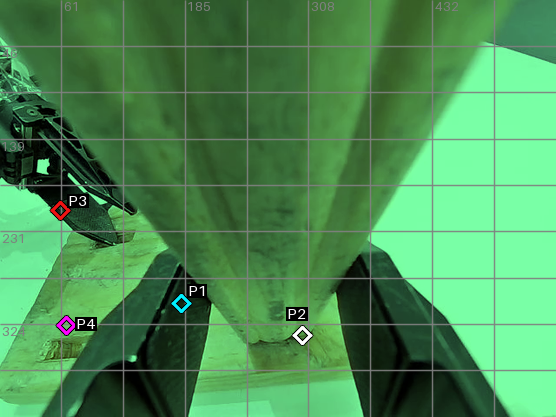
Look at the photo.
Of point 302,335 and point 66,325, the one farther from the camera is point 66,325.
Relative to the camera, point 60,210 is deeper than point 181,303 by 0.149m.
